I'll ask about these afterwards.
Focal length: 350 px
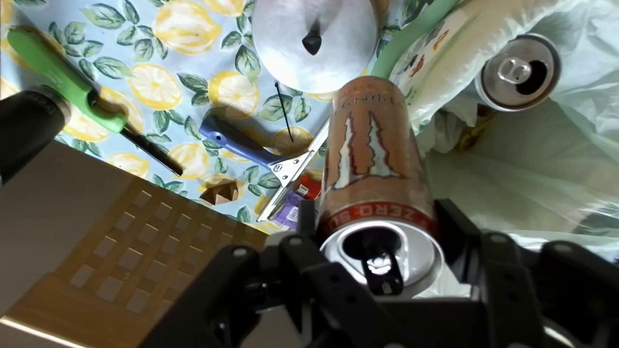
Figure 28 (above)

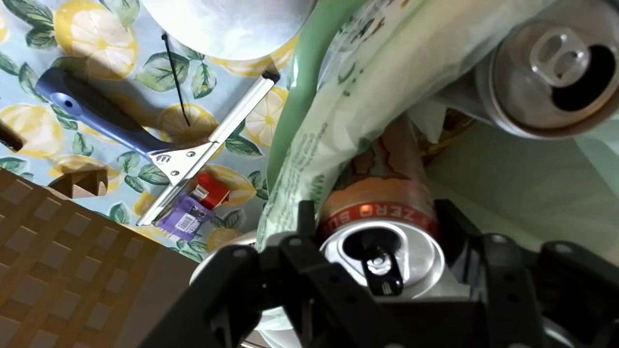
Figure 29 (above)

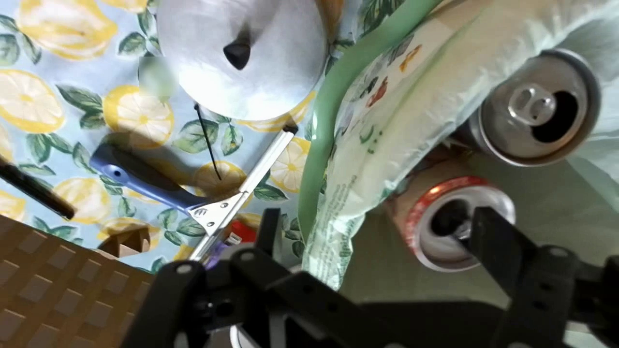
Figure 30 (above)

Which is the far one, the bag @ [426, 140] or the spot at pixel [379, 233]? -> My answer is the spot at pixel [379, 233].
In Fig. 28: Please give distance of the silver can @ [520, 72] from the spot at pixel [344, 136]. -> Approximately 15.7 cm.
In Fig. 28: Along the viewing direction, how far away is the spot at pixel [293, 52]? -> Looks like 44.3 cm.
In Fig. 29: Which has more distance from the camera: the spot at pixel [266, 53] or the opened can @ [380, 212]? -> The spot at pixel [266, 53] is more distant.
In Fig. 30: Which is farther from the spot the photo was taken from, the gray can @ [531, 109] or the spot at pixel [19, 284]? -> Probably the spot at pixel [19, 284].
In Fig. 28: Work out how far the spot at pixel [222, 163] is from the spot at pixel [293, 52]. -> About 24.1 cm.
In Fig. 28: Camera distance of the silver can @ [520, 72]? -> The silver can @ [520, 72] sits about 25.4 cm away.
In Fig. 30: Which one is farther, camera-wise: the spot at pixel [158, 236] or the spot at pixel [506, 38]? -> The spot at pixel [158, 236] is further away.
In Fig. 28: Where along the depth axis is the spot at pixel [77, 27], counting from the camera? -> Roughly 47.0 cm from the viewpoint.
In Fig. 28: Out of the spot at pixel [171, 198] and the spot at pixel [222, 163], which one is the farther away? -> Probably the spot at pixel [171, 198].
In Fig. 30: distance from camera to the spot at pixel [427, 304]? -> Estimated at 9.4 cm.
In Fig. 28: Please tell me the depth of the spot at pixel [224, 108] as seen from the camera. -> Roughly 53.1 cm from the viewpoint.
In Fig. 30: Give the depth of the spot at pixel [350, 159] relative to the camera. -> Maybe 19.1 cm.
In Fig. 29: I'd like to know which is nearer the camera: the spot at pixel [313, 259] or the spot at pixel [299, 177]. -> Looks like the spot at pixel [313, 259].
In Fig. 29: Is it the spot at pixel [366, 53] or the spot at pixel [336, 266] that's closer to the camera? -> That would be the spot at pixel [336, 266].
